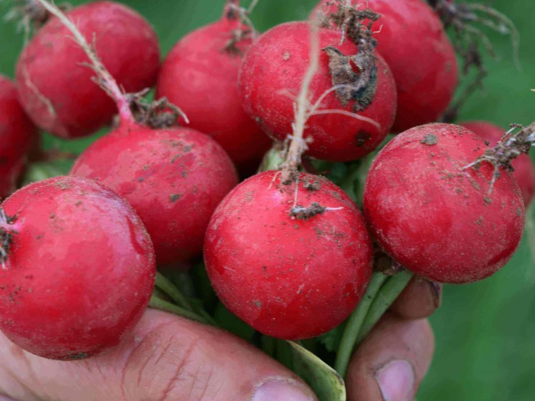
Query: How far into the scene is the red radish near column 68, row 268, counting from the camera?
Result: 184 mm
